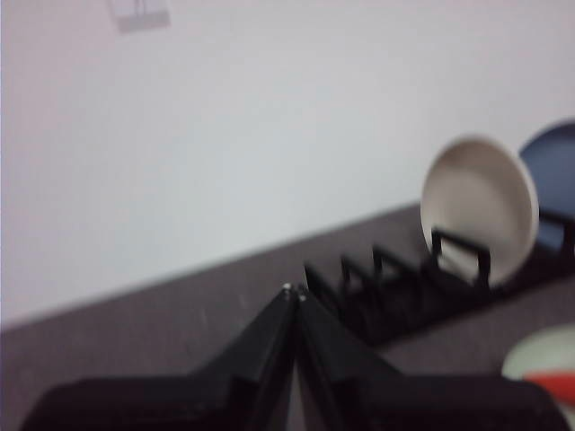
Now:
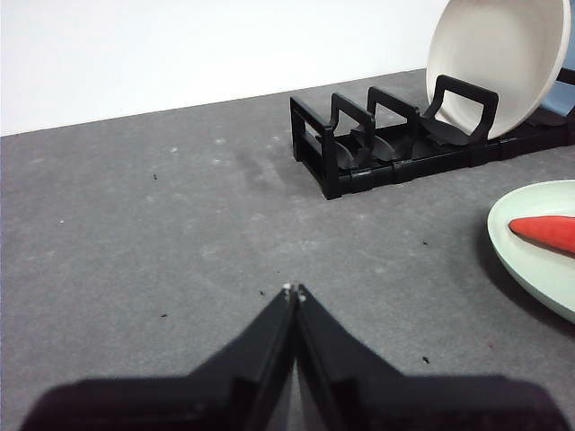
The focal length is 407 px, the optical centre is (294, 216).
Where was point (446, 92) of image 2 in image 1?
[443, 239]
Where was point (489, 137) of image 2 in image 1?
[490, 284]
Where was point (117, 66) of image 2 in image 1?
[150, 240]
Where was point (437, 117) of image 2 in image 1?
[439, 261]
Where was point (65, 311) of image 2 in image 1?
out of view
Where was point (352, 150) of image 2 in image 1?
[367, 306]
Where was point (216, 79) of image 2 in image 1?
[236, 237]
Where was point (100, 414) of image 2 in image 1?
on the gripper
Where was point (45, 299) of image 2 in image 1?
out of view
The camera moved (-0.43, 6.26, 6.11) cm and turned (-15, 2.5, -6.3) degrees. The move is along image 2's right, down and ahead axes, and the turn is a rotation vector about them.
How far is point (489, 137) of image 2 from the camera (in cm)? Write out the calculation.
Match in image 1: (490, 284)
Lens distortion: small
Corrected for the turn = (490, 284) rotated by (15, -2.5, 6.3) degrees = (463, 196)
Parallax in y = 196 - 137 = 59 px
Pixels from centre = 196 - 216 = -20 px
Depth = (focal length * move down - pixels from centre * move ahead) / parallax = (407 * 6.26 - (-20) * 6.11) / 59 = (2547.82 - (-122.2)) / 59 = 2670.02 / 59 = 45.3 cm
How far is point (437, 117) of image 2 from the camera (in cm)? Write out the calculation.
Match in image 1: (439, 261)
Lens distortion: small
Corrected for the turn = (439, 261) rotated by (15, -2.5, 6.3) degrees = (419, 169)
Parallax in y = 169 - 117 = 52 px
Pixels from centre = 169 - 216 = -47 px
Depth = (focal length * move down - pixels from centre * move ahead) / parallax = (407 * 6.26 - (-47) * 6.11) / 52 = (2547.82 - (-287.17)) / 52 = 2834.99 / 52 = 54.5 cm
